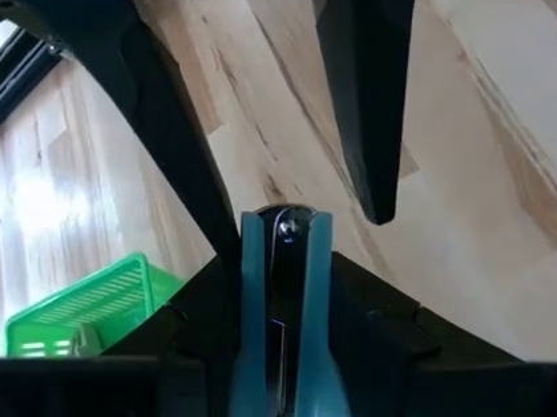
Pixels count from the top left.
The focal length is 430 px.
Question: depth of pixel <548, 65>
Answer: 22.2 centimetres

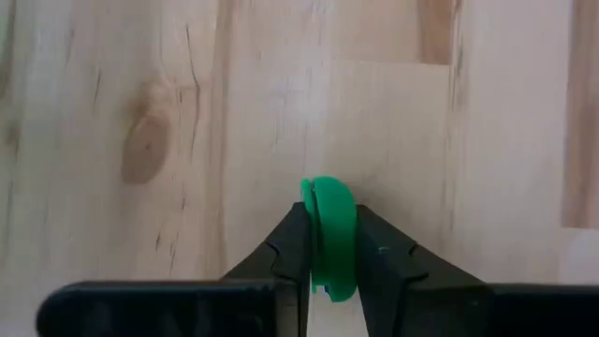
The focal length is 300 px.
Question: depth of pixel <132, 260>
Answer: 9.3 centimetres

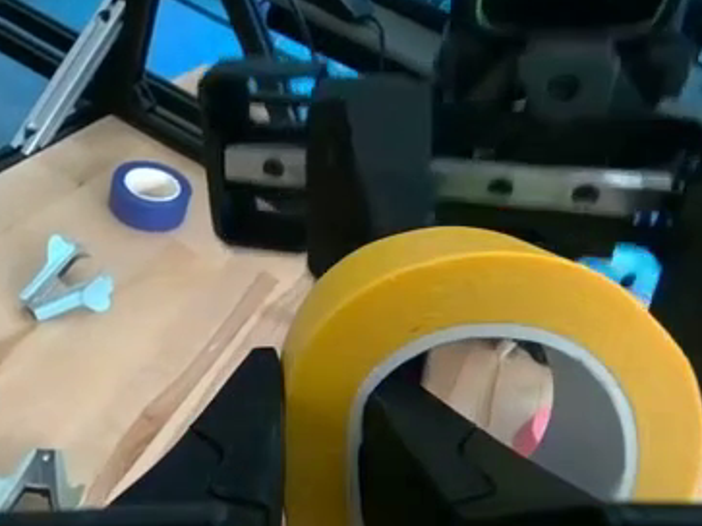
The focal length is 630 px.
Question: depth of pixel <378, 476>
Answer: 8.3 centimetres

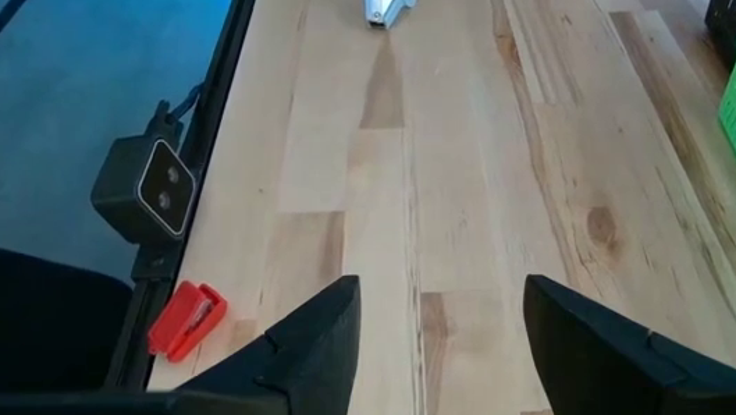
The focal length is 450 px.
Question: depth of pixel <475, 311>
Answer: 23.8 centimetres

